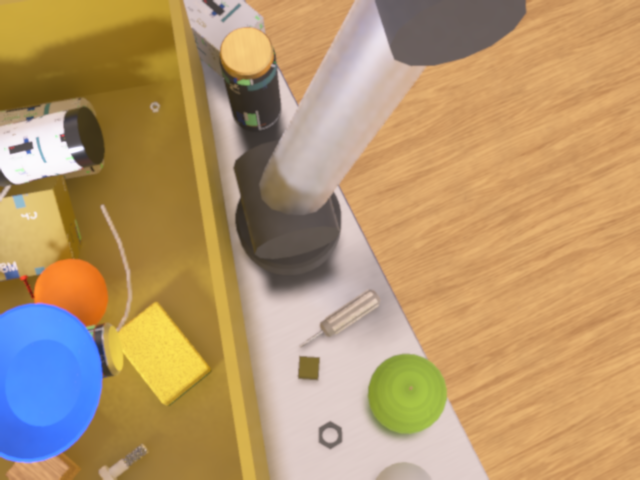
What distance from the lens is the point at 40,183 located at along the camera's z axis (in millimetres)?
981

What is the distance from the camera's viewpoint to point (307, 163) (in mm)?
819

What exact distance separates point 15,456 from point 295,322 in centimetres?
33.2

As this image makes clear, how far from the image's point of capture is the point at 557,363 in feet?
5.73

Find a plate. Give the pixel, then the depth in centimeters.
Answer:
(45, 381), 86.7 centimeters

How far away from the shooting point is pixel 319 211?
93.0 centimetres

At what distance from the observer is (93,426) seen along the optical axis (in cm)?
99.6

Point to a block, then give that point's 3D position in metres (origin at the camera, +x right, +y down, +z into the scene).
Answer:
(308, 368), at (-0.012, 0.139, 0.993)

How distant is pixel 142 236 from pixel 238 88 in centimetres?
21.1

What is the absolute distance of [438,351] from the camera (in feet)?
5.76

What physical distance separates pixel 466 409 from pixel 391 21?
125.6 centimetres

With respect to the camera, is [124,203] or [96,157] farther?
[124,203]

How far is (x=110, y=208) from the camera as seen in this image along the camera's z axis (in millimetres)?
1066

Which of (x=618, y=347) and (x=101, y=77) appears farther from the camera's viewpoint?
(x=618, y=347)

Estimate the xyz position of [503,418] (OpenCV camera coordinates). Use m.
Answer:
(0.344, 0.334, 1.719)

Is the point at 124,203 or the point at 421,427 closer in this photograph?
the point at 421,427

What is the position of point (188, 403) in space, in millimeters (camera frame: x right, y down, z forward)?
(-144, 179, 1003)

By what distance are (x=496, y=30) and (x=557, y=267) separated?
4.130 ft

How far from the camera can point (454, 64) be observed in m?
1.92
